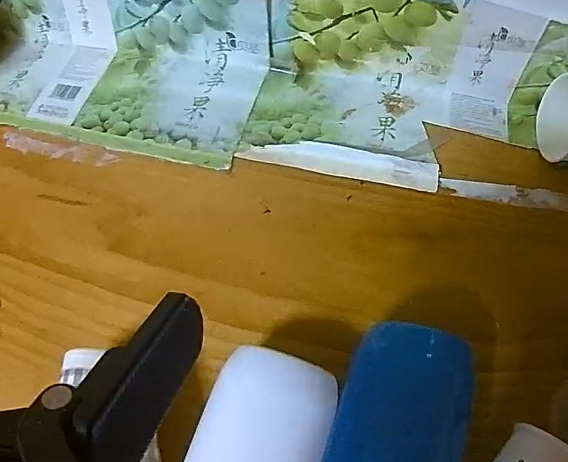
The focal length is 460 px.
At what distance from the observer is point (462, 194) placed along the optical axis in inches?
12.65

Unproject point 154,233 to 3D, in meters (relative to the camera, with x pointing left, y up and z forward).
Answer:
(0.092, -0.003, 0.318)

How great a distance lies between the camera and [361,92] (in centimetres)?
36.9

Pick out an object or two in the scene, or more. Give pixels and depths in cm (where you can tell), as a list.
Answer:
- white cup [257, 441]: 20.4 cm
- blue cup [400, 422]: 20.1 cm
- checked cup [77, 366]

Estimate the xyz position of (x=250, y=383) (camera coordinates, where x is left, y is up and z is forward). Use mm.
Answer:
(19, -75, 219)

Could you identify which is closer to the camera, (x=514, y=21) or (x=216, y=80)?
(x=514, y=21)

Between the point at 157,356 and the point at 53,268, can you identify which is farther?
the point at 53,268

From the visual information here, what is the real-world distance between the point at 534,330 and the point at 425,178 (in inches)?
5.37

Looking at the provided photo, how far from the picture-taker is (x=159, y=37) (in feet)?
1.25

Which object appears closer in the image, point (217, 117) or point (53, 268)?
point (53, 268)

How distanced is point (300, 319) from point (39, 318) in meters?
0.18

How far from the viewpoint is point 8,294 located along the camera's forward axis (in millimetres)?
298

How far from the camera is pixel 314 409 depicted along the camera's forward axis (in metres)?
0.21

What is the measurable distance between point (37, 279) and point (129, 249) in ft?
0.26

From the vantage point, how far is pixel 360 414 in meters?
0.21

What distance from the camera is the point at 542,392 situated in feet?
0.82

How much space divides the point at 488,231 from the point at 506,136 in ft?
0.32

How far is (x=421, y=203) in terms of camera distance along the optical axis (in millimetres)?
319
